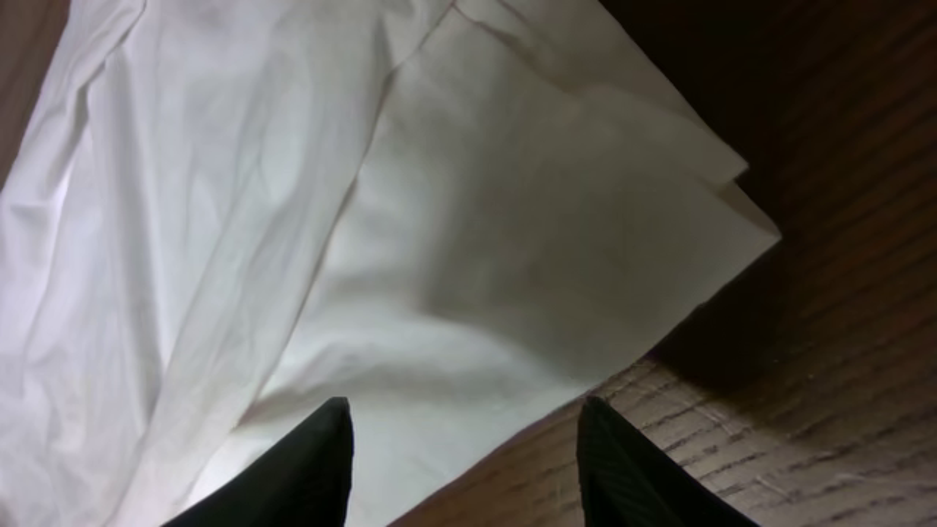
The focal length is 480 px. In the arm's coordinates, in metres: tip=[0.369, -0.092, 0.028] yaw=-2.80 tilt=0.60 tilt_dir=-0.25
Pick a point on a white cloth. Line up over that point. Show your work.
White cloth: at (388, 204)
Where the gripper would land: (536, 376)
Gap right in the image ~ -0.048 m
Gap up in the image ~ 0.046 m
Image right, in the arm's axes = (cos(yaw), sin(yaw)) = (cos(-2.80), sin(-2.80)) = (-0.942, -0.335)
Image up, in the arm's axes = (-sin(yaw), cos(yaw)) = (0.335, -0.942)
Move = gap right * image right + gap up * image up = -0.048 * (-0.942, -0.335) + 0.046 * (0.335, -0.942) = (0.061, -0.027) m
Goal = tip + move = (0.369, -0.092) + (0.061, -0.027) = (0.430, -0.119) m
Distance to move = sqrt(0.061**2 + (-0.027)**2) = 0.067 m
Already lined up (within 0.02 m)? 0.067 >= 0.02, so no
